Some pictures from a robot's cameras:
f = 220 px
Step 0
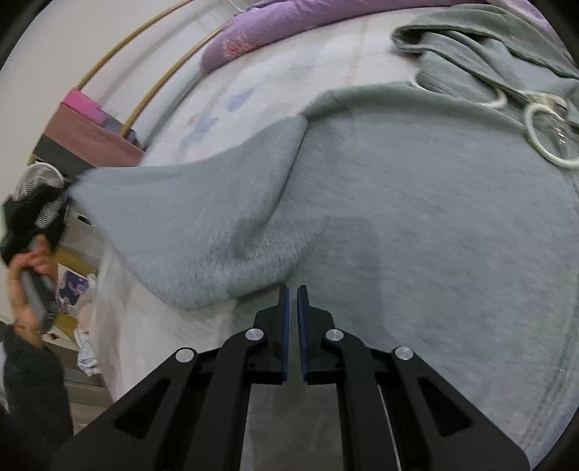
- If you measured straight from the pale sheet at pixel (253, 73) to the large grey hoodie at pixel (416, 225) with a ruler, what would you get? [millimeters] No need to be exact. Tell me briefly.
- Estimated: 466 mm.
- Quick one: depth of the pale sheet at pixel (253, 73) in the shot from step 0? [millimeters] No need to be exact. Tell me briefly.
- Maybe 392 mm.
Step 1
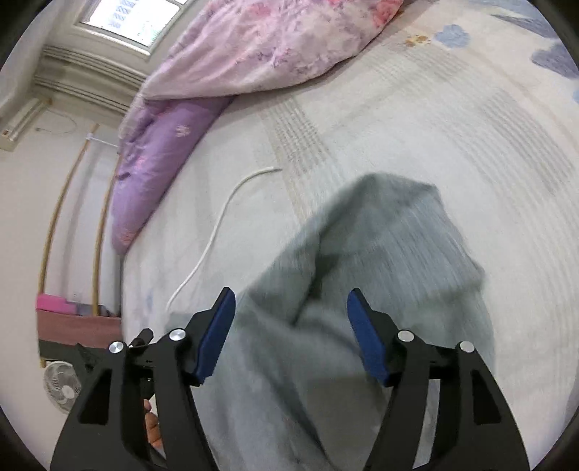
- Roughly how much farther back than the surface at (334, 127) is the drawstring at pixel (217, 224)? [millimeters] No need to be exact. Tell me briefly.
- Close to 111 mm.
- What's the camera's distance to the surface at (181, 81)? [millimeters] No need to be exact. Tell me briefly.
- Around 383 mm.
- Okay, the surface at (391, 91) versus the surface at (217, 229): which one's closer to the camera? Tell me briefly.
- I'd say the surface at (391, 91).
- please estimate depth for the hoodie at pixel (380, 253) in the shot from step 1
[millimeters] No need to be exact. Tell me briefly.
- Depth: 191 mm.
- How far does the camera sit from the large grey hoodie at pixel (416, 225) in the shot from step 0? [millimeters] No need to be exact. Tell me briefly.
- About 135 mm.
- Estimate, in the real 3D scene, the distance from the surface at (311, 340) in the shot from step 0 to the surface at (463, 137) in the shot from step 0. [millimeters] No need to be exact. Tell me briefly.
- Around 192 mm.
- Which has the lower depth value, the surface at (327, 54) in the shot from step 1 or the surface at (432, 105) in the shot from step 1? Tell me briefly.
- The surface at (432, 105) in the shot from step 1 is closer.
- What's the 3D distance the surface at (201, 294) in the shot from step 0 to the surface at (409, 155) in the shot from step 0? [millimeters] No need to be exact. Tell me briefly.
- Roughly 193 mm in a straight line.
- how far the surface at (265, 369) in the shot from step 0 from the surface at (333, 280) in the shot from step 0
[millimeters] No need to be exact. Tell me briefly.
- That's roughly 87 mm.
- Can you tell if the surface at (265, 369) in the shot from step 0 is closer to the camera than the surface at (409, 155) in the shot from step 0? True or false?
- true
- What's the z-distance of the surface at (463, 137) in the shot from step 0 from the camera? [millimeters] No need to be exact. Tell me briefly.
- 130 mm, roughly.
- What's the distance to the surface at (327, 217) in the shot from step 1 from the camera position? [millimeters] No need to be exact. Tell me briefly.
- Roughly 221 mm from the viewpoint.
